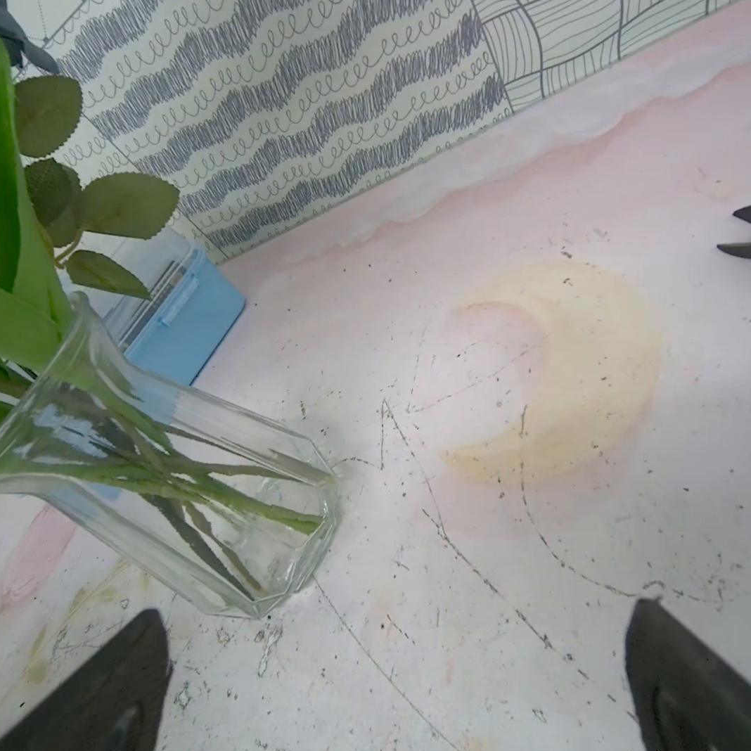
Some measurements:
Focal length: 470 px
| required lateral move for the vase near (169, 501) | left |
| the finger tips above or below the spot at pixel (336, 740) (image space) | above |
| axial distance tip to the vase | 12.2 centimeters |
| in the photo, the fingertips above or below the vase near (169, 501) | below |
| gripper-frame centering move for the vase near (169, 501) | left by 11.4 centimeters; down by 7.9 centimeters |
